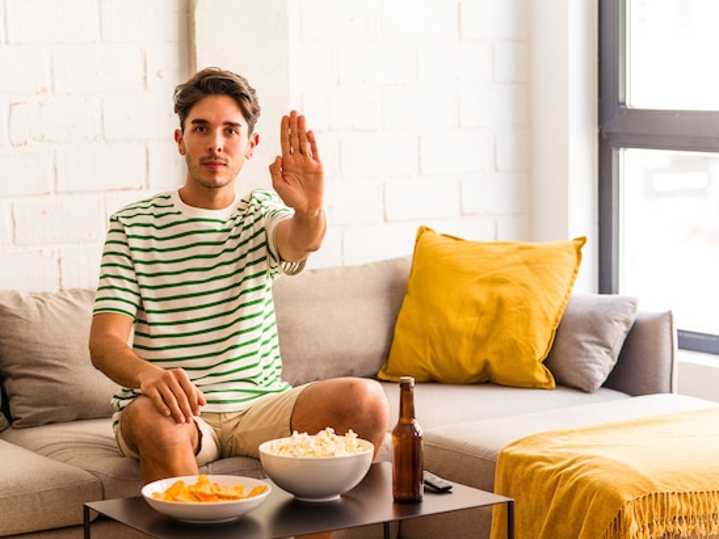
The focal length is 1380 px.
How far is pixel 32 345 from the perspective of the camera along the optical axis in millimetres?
3435

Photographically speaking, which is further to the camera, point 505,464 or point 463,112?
point 463,112

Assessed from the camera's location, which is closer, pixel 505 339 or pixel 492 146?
pixel 505 339

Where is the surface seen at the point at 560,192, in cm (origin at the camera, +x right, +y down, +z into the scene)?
(68, -26, 464)

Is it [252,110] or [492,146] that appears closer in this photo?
[252,110]

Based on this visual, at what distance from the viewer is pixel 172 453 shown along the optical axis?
2.78 meters

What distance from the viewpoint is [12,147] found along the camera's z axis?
3708mm

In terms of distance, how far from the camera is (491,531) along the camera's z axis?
304cm

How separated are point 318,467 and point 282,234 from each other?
0.75 meters

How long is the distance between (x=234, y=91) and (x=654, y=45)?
6.06 feet

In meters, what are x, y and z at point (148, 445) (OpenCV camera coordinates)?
(-0.43, 0.36, 2.77)

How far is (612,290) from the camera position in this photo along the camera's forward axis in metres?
4.69

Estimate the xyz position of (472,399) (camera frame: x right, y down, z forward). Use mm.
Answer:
(301, 345, 3655)

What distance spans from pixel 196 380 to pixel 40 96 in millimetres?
1105

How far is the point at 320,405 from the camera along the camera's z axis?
2949mm

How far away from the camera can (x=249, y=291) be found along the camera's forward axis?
312 centimetres

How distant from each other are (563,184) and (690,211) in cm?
45

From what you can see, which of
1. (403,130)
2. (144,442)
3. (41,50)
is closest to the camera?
(144,442)

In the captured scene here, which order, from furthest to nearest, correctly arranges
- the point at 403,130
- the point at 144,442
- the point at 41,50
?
the point at 403,130 → the point at 41,50 → the point at 144,442

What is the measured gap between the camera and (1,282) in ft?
12.2

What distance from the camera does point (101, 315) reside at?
303cm

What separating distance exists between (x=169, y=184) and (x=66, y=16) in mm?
558

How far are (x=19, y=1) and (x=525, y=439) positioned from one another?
5.92 feet
